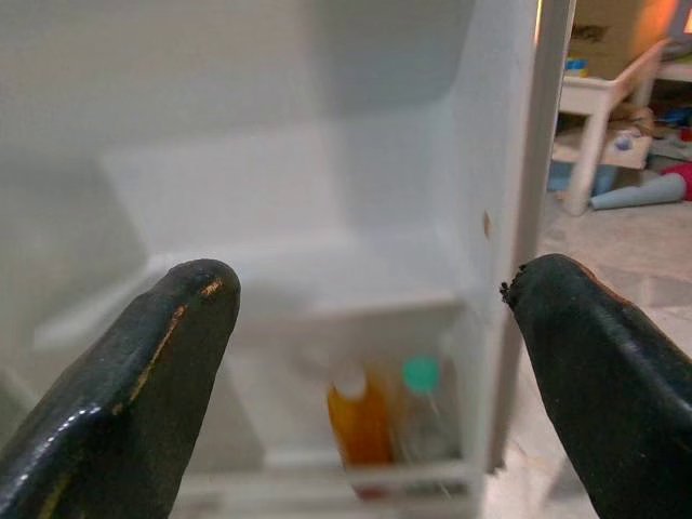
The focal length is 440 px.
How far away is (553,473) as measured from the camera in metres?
0.751

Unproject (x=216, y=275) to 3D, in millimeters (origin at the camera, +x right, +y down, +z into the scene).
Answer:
(-26, 4, 89)

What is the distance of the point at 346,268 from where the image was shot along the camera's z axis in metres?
0.302

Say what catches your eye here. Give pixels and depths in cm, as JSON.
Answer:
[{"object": "green cap", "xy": [421, 374], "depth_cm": 34.5}]

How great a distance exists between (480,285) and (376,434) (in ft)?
0.694

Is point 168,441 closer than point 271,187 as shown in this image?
Yes

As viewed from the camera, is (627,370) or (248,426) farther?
(248,426)

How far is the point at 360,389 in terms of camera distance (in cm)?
37.8

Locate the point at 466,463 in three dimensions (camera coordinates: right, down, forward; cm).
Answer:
(10.3, 17.5, 36.5)

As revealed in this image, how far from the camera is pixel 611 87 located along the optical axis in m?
1.116

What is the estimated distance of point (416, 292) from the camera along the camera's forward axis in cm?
27.8

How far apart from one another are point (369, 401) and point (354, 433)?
3.5cm

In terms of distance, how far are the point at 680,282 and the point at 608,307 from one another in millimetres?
1248

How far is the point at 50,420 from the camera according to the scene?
5.6 centimetres

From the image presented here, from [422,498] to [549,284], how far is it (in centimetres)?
38.1

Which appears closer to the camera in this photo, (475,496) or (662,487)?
(662,487)

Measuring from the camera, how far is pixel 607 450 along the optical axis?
0.226 ft

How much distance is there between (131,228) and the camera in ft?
1.024
